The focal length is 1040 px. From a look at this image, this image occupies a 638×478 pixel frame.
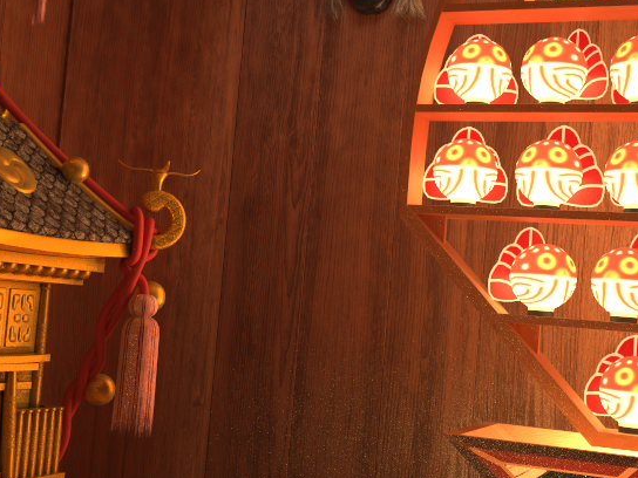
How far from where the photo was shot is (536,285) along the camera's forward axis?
210 cm

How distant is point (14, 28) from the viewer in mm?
2250

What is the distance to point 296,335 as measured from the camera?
3.00m

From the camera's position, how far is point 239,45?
3.15 m

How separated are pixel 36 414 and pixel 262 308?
145 cm

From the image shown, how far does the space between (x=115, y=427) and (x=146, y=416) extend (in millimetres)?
52

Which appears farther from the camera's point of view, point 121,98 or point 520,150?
point 520,150

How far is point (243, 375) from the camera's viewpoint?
10.0 ft

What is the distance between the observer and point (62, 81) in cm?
240

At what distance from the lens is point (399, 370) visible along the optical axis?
9.40 feet

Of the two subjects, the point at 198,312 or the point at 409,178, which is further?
the point at 198,312

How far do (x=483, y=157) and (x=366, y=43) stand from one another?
36.3 inches

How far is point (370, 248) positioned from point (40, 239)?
1.53 meters

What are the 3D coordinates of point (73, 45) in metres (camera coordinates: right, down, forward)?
(-0.56, -0.45, 2.42)

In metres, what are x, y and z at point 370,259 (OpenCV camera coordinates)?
(0.15, 0.06, 2.93)

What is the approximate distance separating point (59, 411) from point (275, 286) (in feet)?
4.60

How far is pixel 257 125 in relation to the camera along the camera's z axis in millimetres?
3121

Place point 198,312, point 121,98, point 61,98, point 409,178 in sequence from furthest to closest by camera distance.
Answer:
point 198,312 → point 121,98 → point 61,98 → point 409,178

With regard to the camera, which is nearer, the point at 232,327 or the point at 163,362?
the point at 163,362

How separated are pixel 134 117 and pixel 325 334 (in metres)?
0.82

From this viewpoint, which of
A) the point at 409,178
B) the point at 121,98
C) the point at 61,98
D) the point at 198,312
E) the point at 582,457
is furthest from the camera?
the point at 198,312

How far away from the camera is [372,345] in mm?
2907

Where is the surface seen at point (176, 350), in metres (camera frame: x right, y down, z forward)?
(-0.40, 0.31, 2.90)
